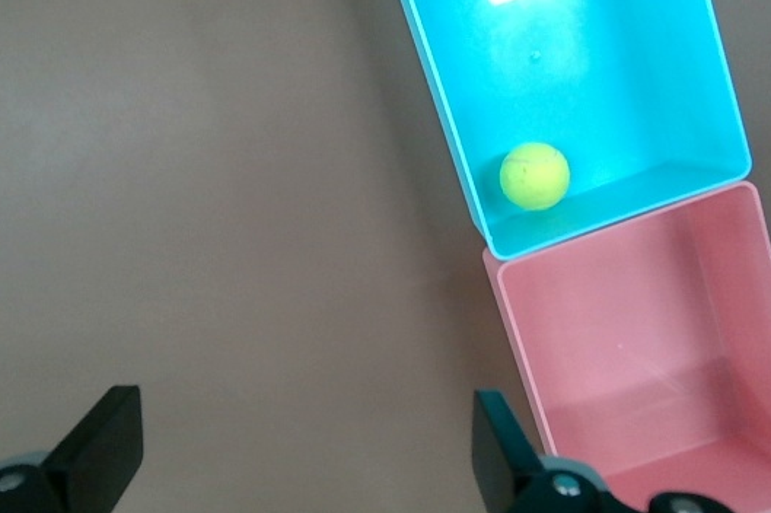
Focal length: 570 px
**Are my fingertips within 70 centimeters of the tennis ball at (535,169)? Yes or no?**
yes

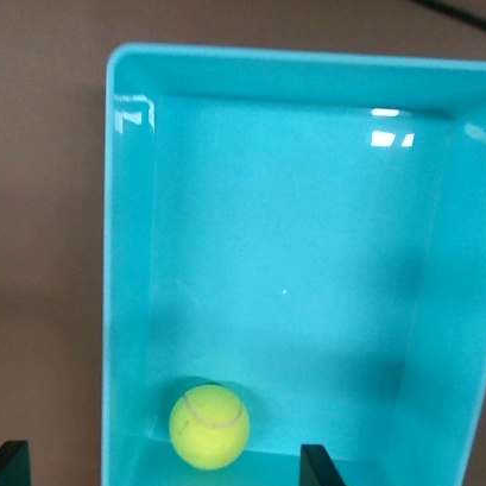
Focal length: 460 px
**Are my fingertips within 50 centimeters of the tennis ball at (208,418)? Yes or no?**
yes

